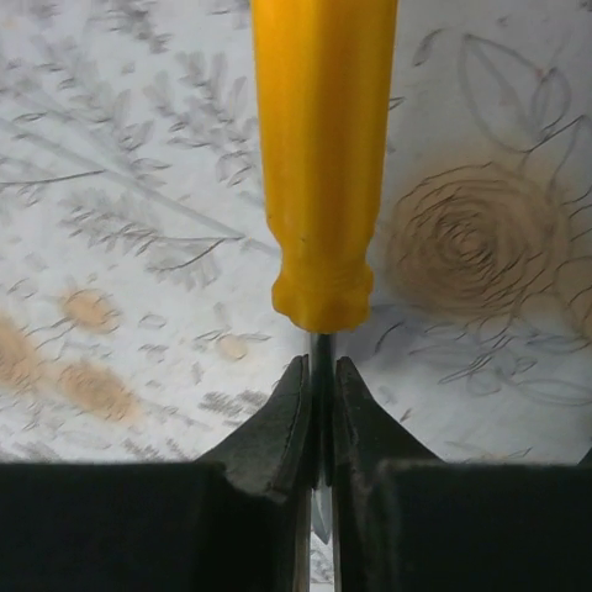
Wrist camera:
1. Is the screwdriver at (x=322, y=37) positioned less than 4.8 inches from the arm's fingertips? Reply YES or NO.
YES.
